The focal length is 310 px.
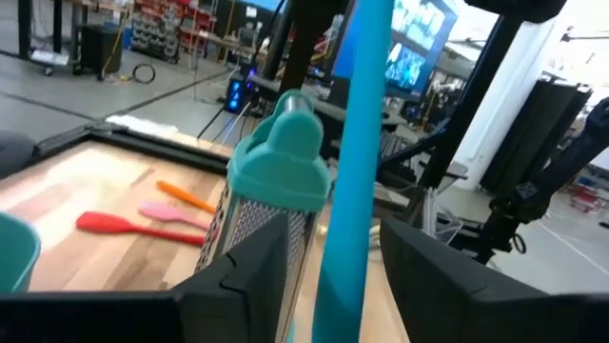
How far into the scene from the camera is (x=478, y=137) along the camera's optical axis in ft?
11.682

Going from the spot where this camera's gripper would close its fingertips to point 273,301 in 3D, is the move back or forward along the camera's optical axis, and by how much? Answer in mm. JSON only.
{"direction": "back", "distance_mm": 27}

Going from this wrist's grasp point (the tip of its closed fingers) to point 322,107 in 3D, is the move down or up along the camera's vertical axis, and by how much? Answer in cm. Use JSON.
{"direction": "up", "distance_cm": 24.0}

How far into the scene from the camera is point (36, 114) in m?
2.379

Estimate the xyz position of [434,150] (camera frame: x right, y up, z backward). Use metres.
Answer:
(0.282, 0.054, -0.681)

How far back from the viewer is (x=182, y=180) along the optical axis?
595 mm

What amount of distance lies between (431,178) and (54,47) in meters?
4.372

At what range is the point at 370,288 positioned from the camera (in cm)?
47.7

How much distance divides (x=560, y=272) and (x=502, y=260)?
63.0cm

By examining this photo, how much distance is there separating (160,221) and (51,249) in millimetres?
134

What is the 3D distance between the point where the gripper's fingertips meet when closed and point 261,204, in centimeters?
12.3

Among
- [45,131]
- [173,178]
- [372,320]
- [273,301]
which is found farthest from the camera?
[45,131]

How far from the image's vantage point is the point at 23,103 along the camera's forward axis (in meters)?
2.472

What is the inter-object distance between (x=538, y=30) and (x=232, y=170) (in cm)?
406.1

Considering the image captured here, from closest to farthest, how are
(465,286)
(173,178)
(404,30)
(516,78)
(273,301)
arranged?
(465,286)
(273,301)
(173,178)
(404,30)
(516,78)

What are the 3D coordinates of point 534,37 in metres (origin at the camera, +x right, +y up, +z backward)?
(2.354, 1.415, -3.159)

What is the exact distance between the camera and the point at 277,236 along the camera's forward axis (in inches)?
3.42

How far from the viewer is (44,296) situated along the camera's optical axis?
0.035 m

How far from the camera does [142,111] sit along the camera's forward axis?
120.38 inches

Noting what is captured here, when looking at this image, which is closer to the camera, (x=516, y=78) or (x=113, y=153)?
(x=113, y=153)

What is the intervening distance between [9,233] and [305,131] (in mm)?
239

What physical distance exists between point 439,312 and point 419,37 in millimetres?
1245

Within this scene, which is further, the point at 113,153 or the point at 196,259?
the point at 113,153

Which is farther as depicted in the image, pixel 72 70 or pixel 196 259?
pixel 72 70

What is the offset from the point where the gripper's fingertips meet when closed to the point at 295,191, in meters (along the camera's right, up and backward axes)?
(-0.019, 0.007, -0.116)

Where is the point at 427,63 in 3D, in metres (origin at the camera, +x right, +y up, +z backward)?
(0.495, 0.455, -1.259)

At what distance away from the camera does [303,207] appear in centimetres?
23.2
